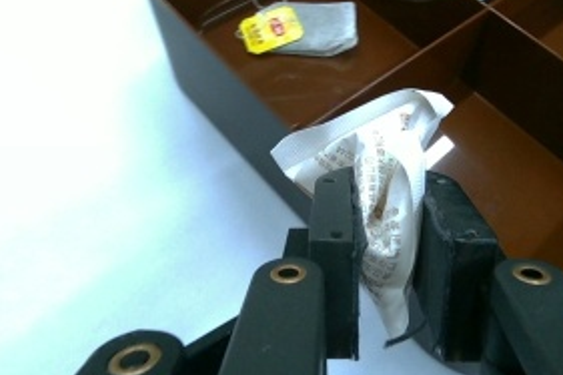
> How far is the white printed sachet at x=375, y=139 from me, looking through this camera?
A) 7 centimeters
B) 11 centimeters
B)
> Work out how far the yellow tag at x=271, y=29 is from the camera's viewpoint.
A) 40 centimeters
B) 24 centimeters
B)
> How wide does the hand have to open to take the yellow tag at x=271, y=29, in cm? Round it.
3 centimeters
